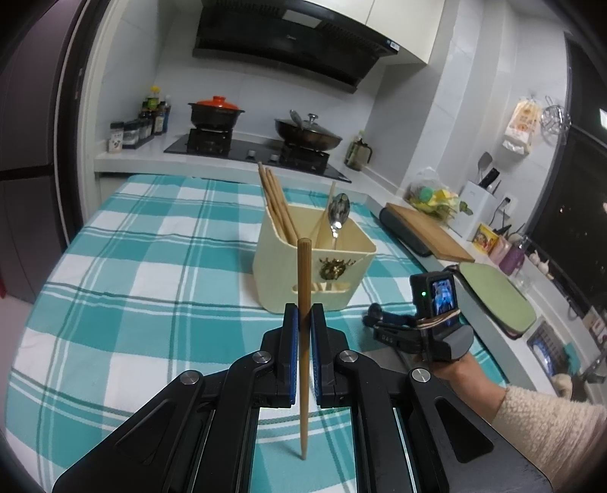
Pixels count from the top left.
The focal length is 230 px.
What's nearer the camera in this picture, the teal checked cloth at x=151, y=273 or the green mat at x=497, y=295? Return JSON.
Answer: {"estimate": "teal checked cloth"}
Estimate how far from the lens the wooden cutting board at x=428, y=231 is. I need it in inches. A rough figure will do. Return JSON.
Answer: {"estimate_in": 26}
Can you tell me which is farther away, the spoon at x=339, y=216 or the red-lidded pot at x=216, y=113? Return JSON.
Answer: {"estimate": "red-lidded pot"}
What's the depth to the wok at x=309, y=132, in inches? A rough figure will do. Return JSON.
Answer: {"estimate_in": 34}
Say whether the surface at x=388, y=309 sits closer to the lens than the surface at x=470, y=109 does. Return JSON.
Answer: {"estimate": true}
What's the distance to the surface at x=190, y=66 from the camera position, in inches? A rough figure will do. Return JSON.
Answer: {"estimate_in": 32}
Using depth, how far is the surface at x=326, y=155 from the spoon at x=339, y=216, in inches? A rough figure will do. Return JSON.
Answer: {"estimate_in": 28}
please estimate depth for the surface at x=326, y=155
I need it in inches. A rough figure will do. Return JSON.
Answer: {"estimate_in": 39}
